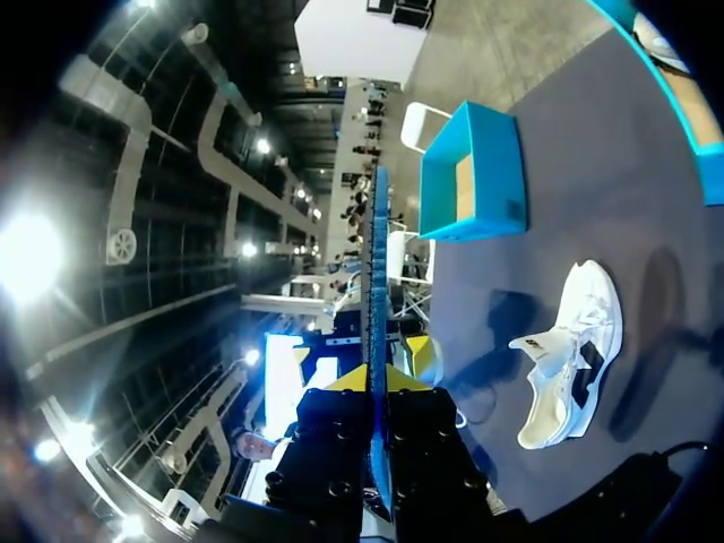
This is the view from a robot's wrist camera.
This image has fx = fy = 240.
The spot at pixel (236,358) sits five hundred thirty-four centimetres from the camera.
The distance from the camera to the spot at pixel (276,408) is one hundred seventy centimetres.
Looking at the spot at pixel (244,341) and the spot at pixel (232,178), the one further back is the spot at pixel (244,341).
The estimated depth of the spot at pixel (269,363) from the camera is one hundred eighty-three centimetres.
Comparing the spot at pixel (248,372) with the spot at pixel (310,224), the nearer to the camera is the spot at pixel (248,372).
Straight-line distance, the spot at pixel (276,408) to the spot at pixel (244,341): four hundred ninety-nine centimetres.
